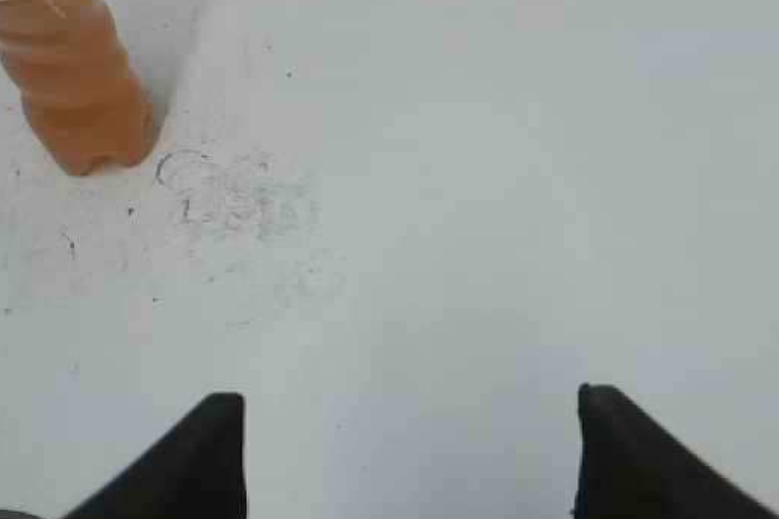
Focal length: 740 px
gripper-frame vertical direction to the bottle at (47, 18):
Up.
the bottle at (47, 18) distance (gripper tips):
28.5 centimetres.
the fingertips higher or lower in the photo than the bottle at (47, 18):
Lower.
